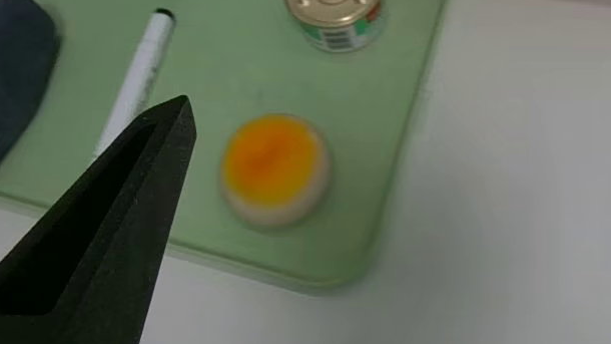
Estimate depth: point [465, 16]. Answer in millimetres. Roughly 421 mm from the viewpoint.
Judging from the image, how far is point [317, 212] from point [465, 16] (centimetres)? I get 16.3 cm.
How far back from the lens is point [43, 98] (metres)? About 0.480 m from the camera.
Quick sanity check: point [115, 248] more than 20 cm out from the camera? no
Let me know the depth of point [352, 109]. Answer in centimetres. Depth: 41.5 cm.
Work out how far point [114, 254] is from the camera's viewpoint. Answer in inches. 3.4 in.
